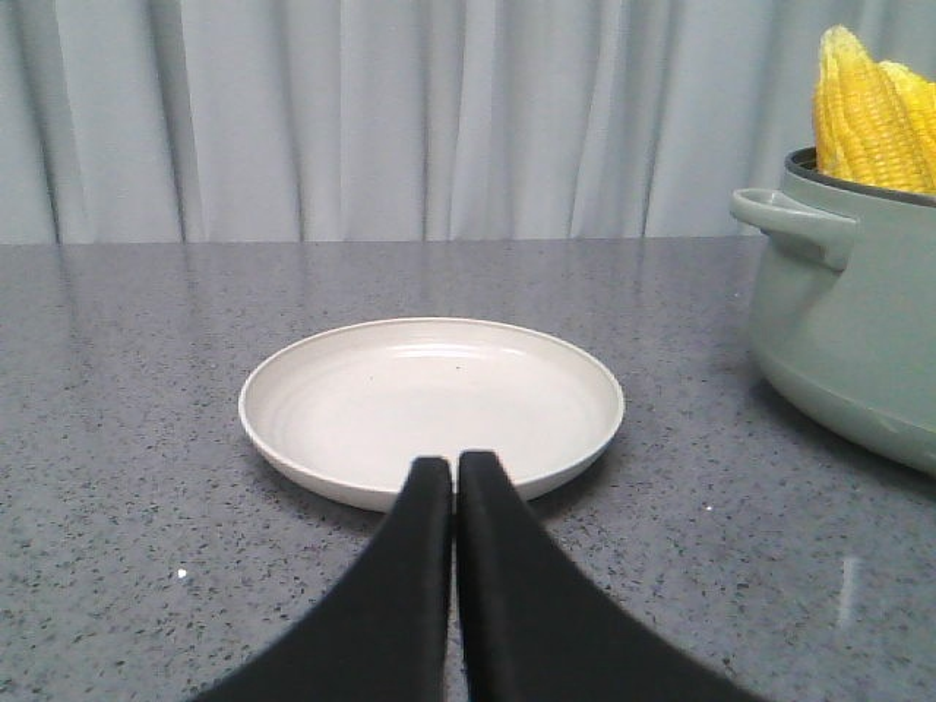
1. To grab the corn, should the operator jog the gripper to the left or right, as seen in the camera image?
right
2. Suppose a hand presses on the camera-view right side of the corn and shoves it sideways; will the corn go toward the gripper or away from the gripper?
toward the gripper
